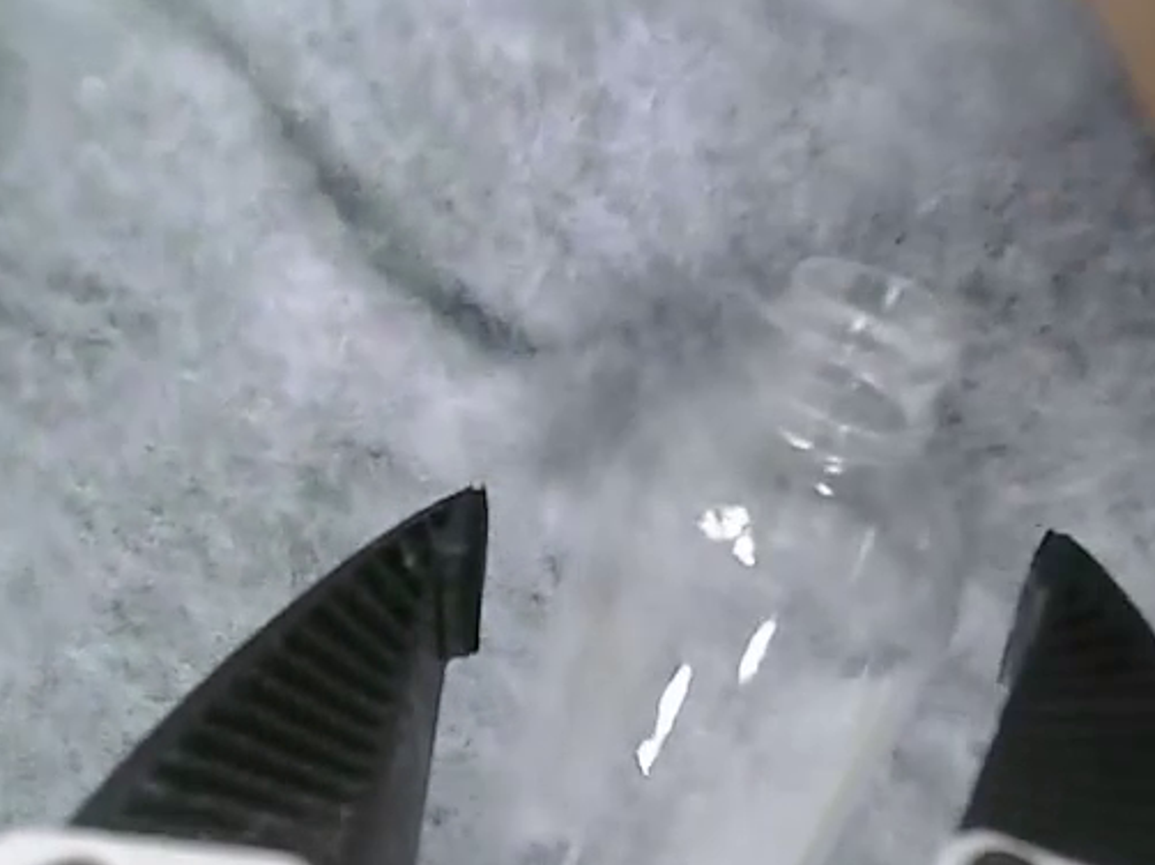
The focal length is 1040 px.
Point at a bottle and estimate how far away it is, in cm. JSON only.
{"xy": [751, 626], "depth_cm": 13.9}
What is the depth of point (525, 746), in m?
0.163
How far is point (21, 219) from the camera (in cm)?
13.0
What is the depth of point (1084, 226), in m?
0.127
